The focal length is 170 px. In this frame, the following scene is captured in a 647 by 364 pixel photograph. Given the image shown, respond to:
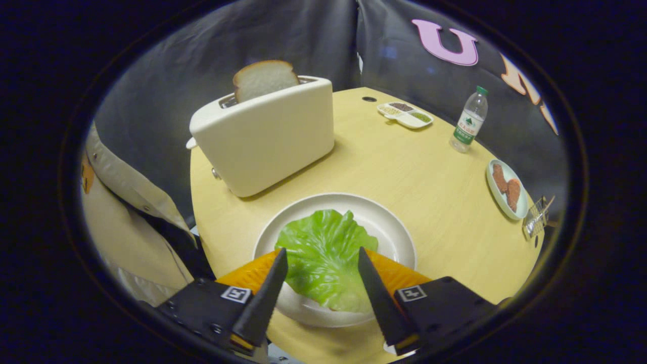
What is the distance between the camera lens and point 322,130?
250 mm

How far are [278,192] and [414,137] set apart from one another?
1.149ft

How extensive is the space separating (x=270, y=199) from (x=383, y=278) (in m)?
0.225

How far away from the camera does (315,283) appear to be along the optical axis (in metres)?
0.133

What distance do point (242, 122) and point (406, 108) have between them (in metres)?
0.492

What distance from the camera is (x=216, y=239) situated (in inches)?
8.63

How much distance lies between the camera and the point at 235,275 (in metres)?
0.085

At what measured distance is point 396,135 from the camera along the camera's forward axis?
36.3cm

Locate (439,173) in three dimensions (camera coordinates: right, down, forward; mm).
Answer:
(233, -39, 293)

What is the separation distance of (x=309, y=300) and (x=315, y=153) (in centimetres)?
26.1

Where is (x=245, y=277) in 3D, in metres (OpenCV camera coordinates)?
(-0.055, 0.068, 0.086)

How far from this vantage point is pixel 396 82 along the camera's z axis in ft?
1.777

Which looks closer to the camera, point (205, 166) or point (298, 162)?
point (298, 162)

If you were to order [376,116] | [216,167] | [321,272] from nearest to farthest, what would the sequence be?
1. [321,272]
2. [216,167]
3. [376,116]

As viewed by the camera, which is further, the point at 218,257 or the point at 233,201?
the point at 233,201

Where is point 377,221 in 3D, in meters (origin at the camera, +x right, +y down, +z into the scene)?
(0.067, 0.052, 0.218)

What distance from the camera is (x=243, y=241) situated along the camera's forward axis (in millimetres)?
219

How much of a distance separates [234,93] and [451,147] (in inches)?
19.09

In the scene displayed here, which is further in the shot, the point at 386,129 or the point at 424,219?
the point at 386,129

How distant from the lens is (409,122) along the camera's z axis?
376 mm

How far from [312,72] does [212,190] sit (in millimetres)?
693

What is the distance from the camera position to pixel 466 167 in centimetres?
29.9

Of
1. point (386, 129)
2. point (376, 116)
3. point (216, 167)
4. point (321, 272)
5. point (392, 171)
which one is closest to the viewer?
point (321, 272)
